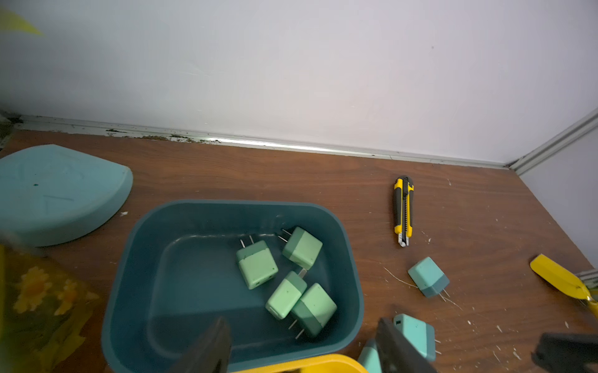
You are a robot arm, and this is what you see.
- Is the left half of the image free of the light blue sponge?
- No.
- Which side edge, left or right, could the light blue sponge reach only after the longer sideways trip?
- Right.
